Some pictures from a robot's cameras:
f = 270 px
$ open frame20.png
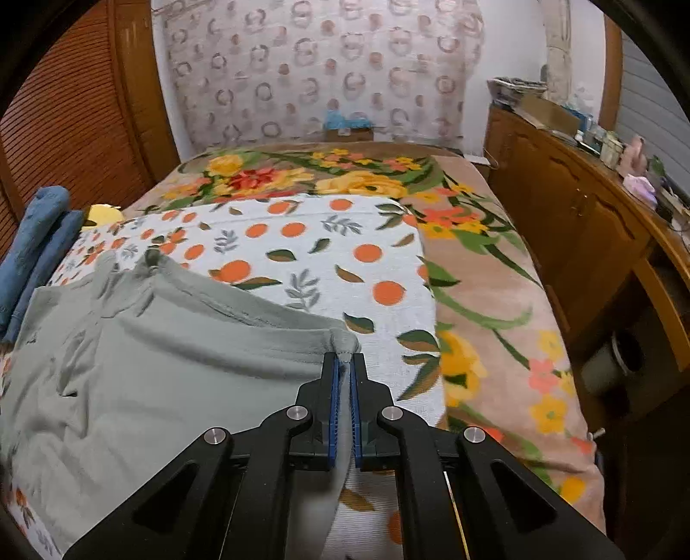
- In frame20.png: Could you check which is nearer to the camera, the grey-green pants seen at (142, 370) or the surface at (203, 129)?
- The grey-green pants seen at (142, 370).
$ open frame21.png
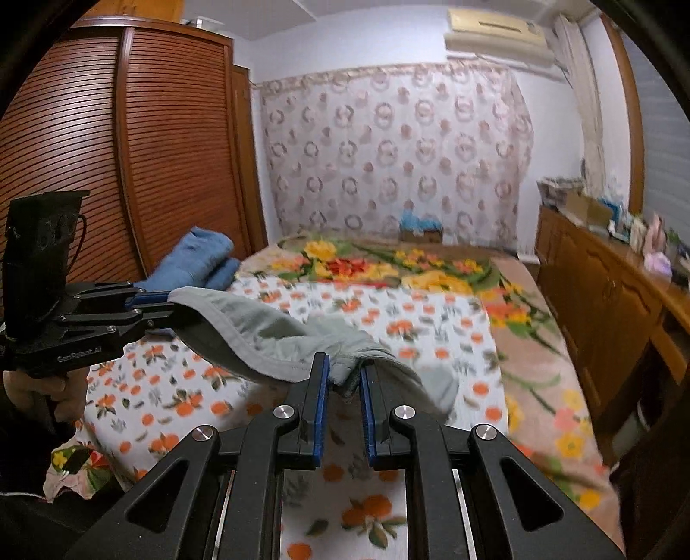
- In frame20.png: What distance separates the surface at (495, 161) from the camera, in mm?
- 1451 mm.
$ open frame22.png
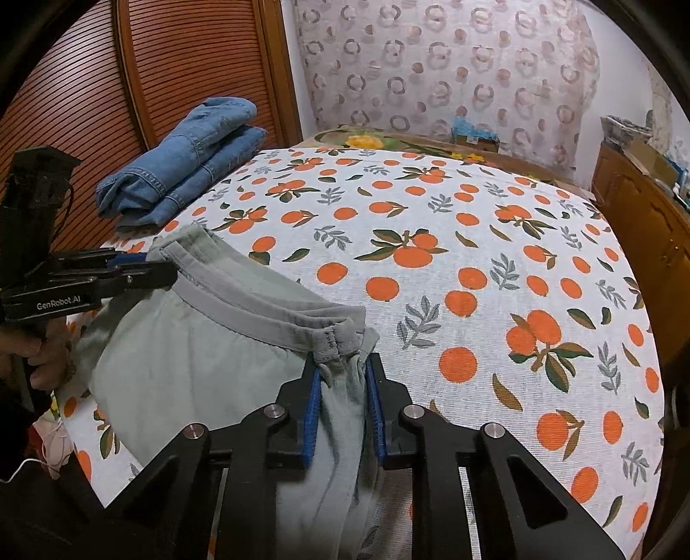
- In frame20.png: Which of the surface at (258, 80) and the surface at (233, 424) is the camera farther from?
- The surface at (258, 80).
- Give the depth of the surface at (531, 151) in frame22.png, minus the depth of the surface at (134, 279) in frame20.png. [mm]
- 1147 mm.
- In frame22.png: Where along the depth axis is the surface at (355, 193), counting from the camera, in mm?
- 263 mm.
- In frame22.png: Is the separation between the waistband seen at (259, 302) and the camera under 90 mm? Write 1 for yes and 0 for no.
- 0
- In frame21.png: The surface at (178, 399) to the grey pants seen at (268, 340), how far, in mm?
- 270 mm.
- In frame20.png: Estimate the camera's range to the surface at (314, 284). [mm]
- 182 mm.
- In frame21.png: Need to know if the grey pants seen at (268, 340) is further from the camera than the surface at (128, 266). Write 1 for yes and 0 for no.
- 0
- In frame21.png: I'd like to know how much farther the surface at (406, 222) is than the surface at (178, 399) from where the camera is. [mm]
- 1721 mm.
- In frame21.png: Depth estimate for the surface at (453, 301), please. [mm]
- 494 mm.
